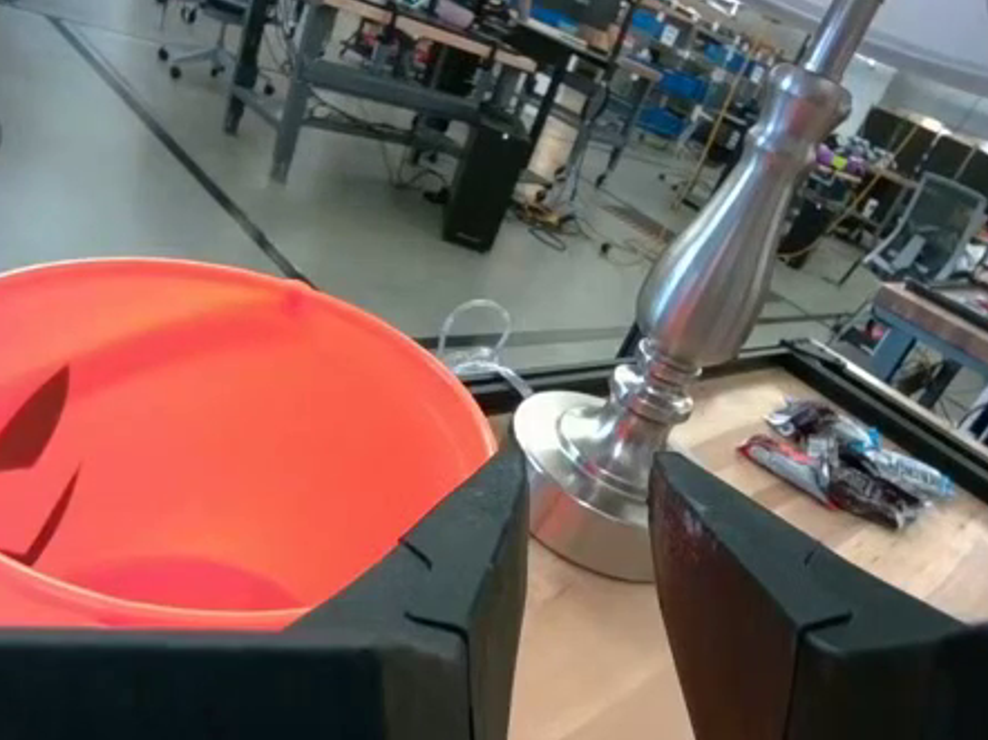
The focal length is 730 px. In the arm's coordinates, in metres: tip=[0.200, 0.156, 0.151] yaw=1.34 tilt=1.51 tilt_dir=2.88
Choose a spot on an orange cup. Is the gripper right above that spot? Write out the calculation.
Orange cup: at (146, 448)
Going straight down, the gripper lands: below the picture
Gap right in the picture ≈ -0.110 m
Gap up in the picture ≈ 0.123 m
Picture right, in the arm's axes = (cos(yaw), sin(yaw)) = (cos(1.34), sin(1.34)) = (0.229, 0.973)
Picture up, in the arm's axes = (-sin(yaw), cos(yaw)) = (-0.973, 0.229)
Move = gap right × picture right + gap up × picture up = -0.110 × (0.229, 0.973) + 0.123 × (-0.973, 0.229) = (-0.145, -0.079) m
Goal = tip + move = (0.200, 0.156) + (-0.145, -0.079) = (0.055, 0.077) m
Length of the move = √((-0.145)² + (-0.079)²) = 0.165 m
Lined up (within 0.02 m)? 0.165 ≥ 0.02, so no
